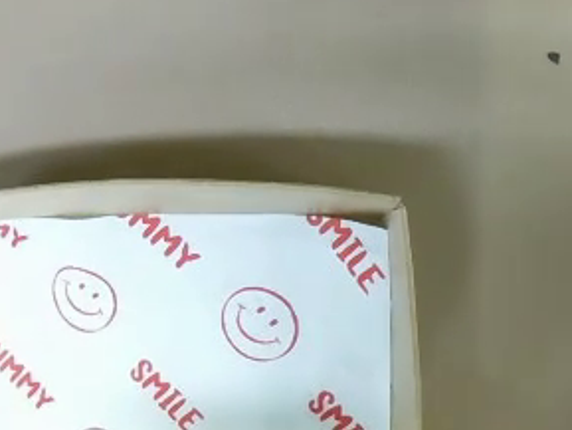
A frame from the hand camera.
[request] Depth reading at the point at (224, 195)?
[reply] 14.5 cm.
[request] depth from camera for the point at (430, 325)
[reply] 14.9 cm.
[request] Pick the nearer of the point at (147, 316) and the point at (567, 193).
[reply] The point at (567, 193).
